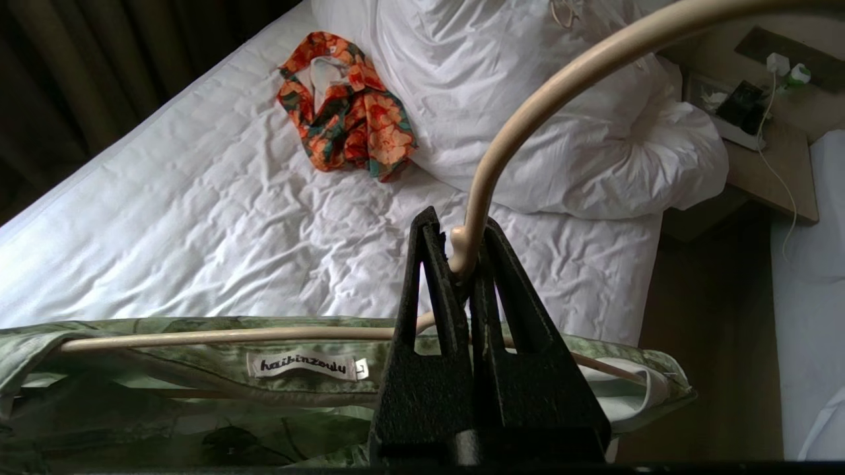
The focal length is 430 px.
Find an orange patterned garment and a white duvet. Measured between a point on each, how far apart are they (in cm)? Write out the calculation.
Orange patterned garment: at (347, 114), depth ≈ 91.0 cm
White duvet: at (198, 225), depth ≈ 82.9 cm
Offset in the image plane ≈ 36.8 cm
Depth offset = 91.0 - 82.9 = 8.1 cm
Distance = sqrt(offset in the image plane^2 + depth offset^2) = sqrt(36.8^2 + 8.1^2) = 37.7 cm
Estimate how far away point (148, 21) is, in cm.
142.1
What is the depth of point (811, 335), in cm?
112.7
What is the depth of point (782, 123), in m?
1.499
